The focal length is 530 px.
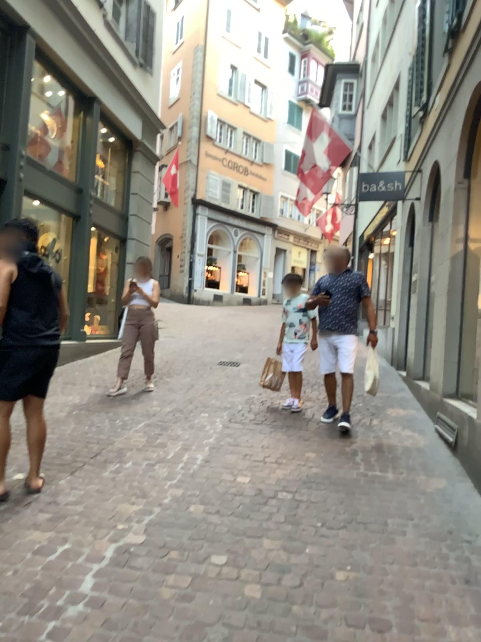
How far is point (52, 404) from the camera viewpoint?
497 cm

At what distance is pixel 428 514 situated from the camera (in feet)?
10.0

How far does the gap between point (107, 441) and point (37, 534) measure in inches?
55.9

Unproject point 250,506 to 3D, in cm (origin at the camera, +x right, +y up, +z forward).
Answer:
(6, -111, 306)

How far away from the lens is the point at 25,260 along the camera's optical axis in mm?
3131

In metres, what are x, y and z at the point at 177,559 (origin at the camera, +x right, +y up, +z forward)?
(-0.29, -1.13, 2.46)

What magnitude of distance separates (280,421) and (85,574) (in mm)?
2733

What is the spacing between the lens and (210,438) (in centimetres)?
423

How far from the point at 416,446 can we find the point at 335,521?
160 cm

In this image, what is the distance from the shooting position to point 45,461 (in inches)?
143

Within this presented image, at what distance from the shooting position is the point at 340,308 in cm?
490

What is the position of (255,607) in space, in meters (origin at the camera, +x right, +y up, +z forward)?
(0.06, -1.17, 2.12)

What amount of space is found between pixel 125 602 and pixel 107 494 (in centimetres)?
107

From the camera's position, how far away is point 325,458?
3900 mm

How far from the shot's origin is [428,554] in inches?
102

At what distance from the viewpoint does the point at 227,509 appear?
3018mm

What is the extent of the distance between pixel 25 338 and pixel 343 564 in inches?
82.5
